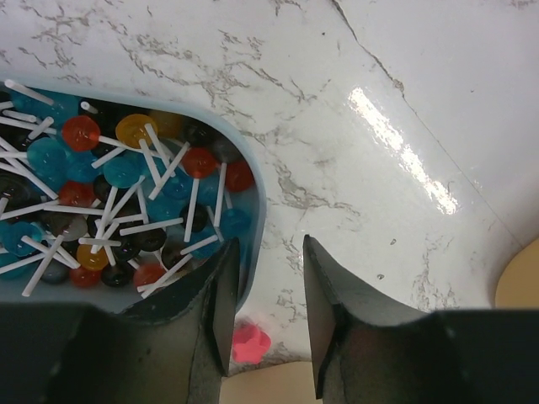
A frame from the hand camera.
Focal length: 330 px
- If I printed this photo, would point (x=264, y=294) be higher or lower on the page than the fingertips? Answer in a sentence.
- Point (x=264, y=294) is lower in the photo.
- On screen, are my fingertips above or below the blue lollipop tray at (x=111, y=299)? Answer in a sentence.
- The fingertips appear above the blue lollipop tray at (x=111, y=299) in the shot.
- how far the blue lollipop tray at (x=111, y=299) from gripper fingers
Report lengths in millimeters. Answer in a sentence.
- Measured at the fingertips, my distance to the blue lollipop tray is 87 mm.
